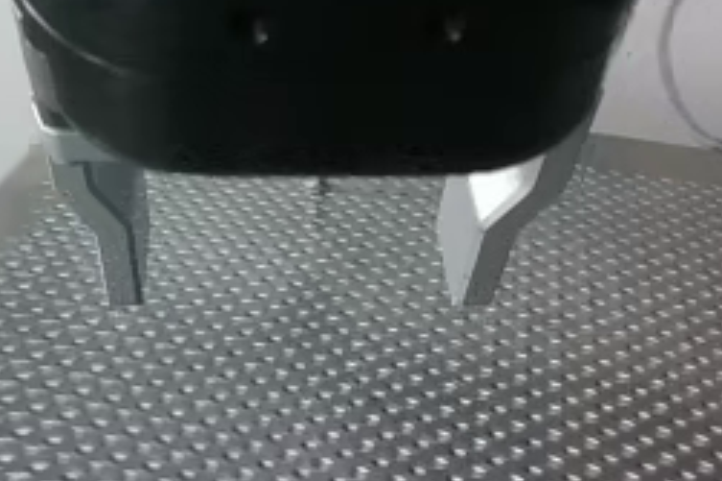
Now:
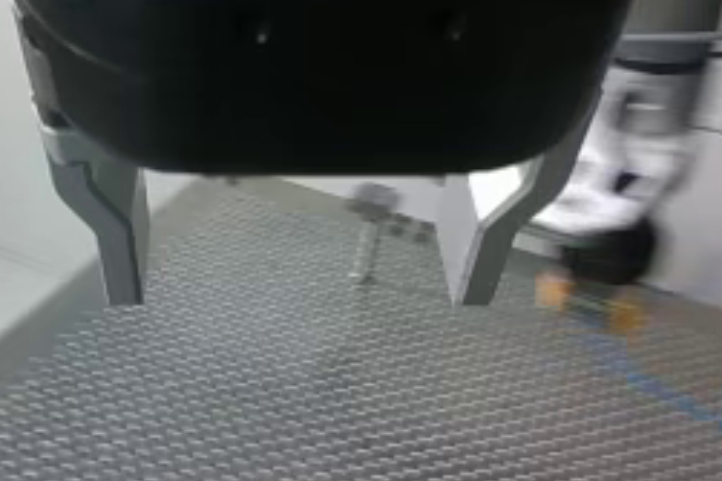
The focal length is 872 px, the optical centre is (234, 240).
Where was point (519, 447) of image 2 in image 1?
[568, 374]
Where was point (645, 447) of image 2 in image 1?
out of view
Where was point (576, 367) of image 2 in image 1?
[608, 254]
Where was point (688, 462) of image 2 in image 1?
out of view
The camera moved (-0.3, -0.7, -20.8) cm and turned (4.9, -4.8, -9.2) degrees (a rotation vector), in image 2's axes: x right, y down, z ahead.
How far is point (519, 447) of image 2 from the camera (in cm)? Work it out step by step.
In image 1: (568, 374)
Lens distortion: small
Corrected for the turn = (568, 374) rotated by (-4.9, 4.8, 9.2) degrees = (628, 519)
Disparity in x = 628 - 519 = 109 px
Pixels from centre = 628 - 234 = 394 px
Depth = (focal length * move right - pixels from centre * move ahead) / disparity = (872 * (-0.3) - 394 * (-20.8)) / 109 = (-261.6 - (-8195.2)) / 109 = 7933.6 / 109 = 72.8 cm
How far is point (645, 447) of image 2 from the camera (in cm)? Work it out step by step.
In image 1: out of view, so can't triangulate
Depth by eye ~ 73.4 cm
